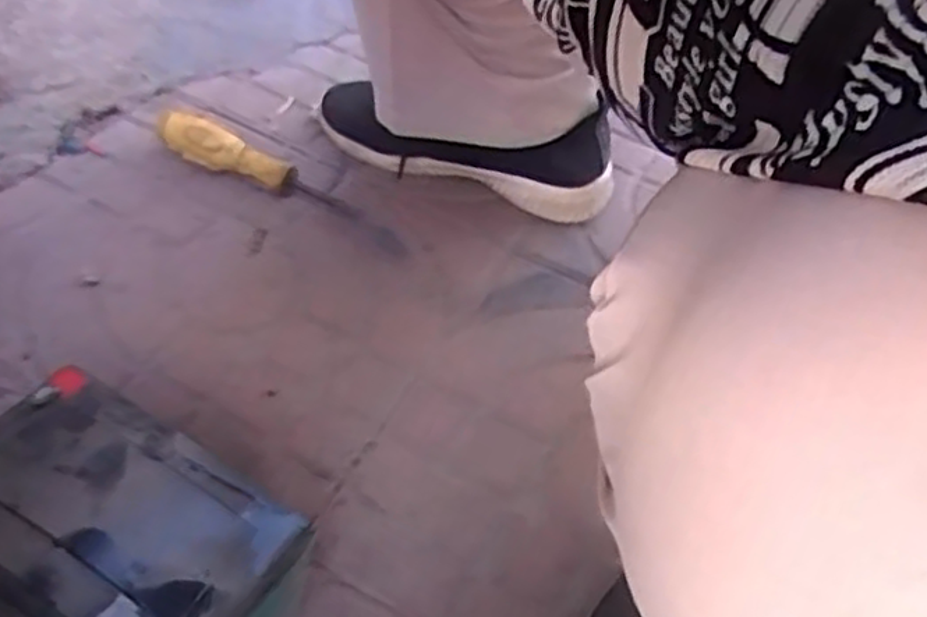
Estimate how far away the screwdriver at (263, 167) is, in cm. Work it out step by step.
Opposite edges: (165, 112), (355, 219)
Physical size across the line of sight ≈ 17.1 cm
Size in pixels = √((355 - 165)² + (219 - 112)²) = 218 px
Focal length ≈ 850 px
Distance = focal length · physical size / size in pixels = 850 · 17.1 / 218 = 66.7 cm
